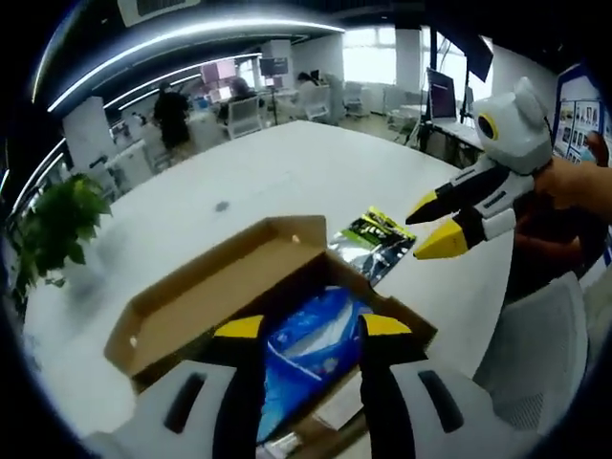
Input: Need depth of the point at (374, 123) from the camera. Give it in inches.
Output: Approximately 144.1 in
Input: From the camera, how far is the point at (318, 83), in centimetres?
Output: Approximately 274.1 cm
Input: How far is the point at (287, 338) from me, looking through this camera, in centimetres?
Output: Approximately 19.2 cm
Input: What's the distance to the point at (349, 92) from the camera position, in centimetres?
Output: Approximately 382.6 cm
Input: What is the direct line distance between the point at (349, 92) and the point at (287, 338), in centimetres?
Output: Approximately 492.6 cm
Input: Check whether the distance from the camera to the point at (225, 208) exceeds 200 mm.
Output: Yes
